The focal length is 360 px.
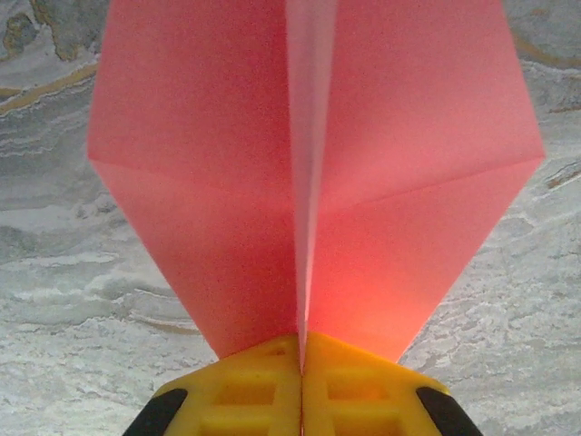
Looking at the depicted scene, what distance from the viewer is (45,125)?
0.308 ft

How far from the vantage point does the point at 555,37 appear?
0.10 metres

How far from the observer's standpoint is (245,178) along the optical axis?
0.08m

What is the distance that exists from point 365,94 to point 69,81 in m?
0.08

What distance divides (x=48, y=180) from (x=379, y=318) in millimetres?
96

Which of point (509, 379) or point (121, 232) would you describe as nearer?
point (121, 232)

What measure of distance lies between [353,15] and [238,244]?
0.168 ft

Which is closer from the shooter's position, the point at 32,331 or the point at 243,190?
the point at 243,190

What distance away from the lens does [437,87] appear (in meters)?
0.07

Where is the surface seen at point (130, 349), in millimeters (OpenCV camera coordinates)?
(-54, 43, 116)

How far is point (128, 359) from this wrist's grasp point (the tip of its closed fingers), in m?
0.06

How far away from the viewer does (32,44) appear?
88 millimetres

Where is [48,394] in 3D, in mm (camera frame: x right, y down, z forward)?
(-83, 60, 119)

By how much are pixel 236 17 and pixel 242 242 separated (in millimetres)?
47

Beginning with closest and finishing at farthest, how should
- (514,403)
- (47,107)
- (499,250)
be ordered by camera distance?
(47,107) < (499,250) < (514,403)

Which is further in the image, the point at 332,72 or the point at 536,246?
the point at 536,246

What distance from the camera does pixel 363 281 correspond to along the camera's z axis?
0.08 meters

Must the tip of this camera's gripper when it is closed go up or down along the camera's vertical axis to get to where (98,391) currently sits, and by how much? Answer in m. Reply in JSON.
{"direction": "down", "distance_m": 0.024}

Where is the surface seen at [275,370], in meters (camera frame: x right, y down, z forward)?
(-0.004, 0.030, 0.071)

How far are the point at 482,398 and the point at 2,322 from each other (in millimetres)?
168

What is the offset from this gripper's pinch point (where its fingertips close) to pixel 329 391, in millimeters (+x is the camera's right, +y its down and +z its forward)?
(5, -3, -27)

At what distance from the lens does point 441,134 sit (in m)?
0.07

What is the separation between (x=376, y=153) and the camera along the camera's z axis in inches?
2.89

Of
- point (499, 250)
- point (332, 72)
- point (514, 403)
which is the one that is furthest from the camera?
point (514, 403)

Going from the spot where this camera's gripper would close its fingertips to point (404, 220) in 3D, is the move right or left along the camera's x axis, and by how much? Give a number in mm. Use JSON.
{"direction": "right", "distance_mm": 23}

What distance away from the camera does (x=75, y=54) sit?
89 millimetres

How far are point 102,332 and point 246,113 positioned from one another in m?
0.09
